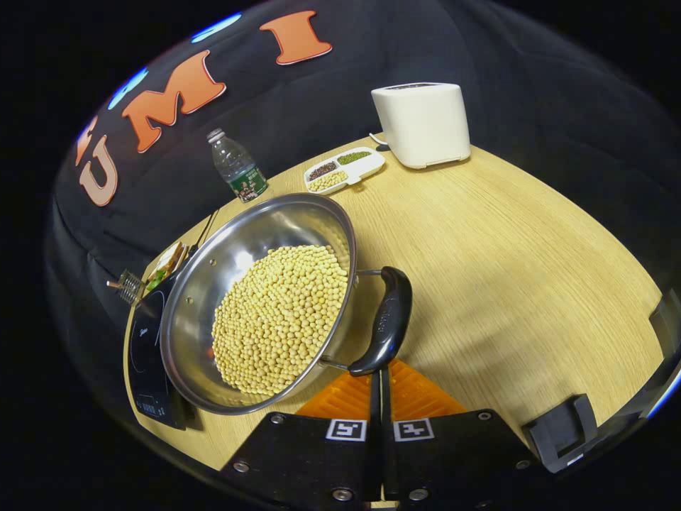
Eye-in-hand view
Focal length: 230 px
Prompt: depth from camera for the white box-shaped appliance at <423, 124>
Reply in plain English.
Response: Along the camera's viewing axis, the white box-shaped appliance at <423, 124> is 24.4 centimeters out.

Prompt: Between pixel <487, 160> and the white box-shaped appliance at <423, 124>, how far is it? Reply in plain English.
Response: The real-world distance between the white box-shaped appliance at <423, 124> and pixel <487, 160> is approximately 13.2 centimeters.

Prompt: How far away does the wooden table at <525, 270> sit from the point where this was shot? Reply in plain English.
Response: The wooden table at <525, 270> sits 14.9 centimeters from the camera.

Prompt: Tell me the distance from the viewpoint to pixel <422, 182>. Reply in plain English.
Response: From the lens, pixel <422, 182> is about 29.1 centimeters away.

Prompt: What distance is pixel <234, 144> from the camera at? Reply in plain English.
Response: The distance from the camera to pixel <234, 144> comes out to 29.6 centimeters.

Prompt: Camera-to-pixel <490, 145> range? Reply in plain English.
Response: The depth of pixel <490, 145> is 54.5 centimeters.

